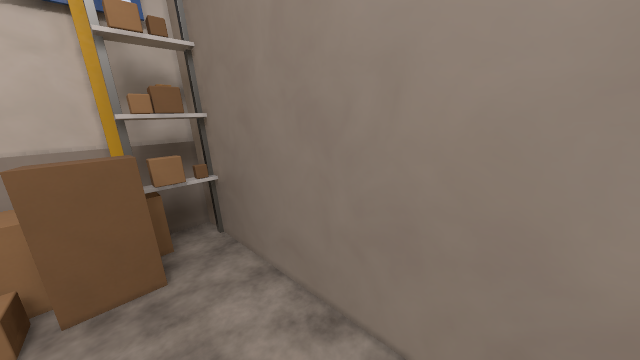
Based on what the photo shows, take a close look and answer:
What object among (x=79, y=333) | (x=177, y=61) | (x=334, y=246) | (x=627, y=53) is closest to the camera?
(x=627, y=53)

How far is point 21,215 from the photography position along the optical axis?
3.506 ft

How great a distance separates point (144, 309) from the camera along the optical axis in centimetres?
131.2

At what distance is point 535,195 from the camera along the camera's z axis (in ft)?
1.757

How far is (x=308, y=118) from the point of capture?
1047mm

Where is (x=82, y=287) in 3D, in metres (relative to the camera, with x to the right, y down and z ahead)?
(-1.280, 0.579, 1.237)

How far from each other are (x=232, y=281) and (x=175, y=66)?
2.081 m

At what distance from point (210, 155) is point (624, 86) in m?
2.308

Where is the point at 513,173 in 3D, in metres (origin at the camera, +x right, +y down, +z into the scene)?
(0.469, -0.016, 0.557)

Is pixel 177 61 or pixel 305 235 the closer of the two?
pixel 305 235

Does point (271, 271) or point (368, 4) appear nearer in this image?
point (368, 4)

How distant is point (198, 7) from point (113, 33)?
22.86 inches

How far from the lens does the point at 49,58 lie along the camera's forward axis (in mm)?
1692

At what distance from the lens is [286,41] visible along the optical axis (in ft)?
3.437

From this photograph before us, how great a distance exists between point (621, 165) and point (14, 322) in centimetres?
227.8

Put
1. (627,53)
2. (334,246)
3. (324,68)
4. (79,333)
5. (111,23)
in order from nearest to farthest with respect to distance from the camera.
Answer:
(627,53) < (324,68) < (334,246) < (79,333) < (111,23)

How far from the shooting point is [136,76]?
2037 mm

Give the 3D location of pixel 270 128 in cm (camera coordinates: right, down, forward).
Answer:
(-27.9, -29.0, 129.3)

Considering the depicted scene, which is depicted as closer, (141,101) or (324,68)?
(324,68)

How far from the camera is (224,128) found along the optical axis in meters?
1.757

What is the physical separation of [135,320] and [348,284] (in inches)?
46.02

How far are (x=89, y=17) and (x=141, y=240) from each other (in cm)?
150.5

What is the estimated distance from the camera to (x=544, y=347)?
583mm
